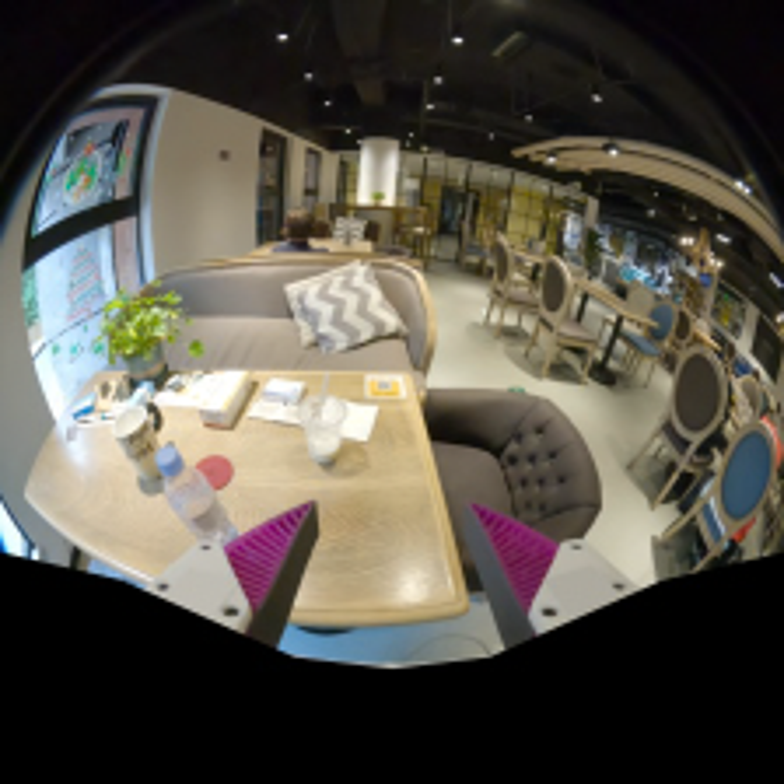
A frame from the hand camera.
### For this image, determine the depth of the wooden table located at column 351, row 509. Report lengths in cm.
48.5 cm

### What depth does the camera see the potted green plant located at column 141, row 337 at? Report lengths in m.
0.600 m

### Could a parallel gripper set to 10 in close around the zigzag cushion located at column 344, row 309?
nope

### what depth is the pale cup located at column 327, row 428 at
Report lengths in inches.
19.8 in

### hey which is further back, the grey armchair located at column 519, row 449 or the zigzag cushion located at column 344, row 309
the zigzag cushion

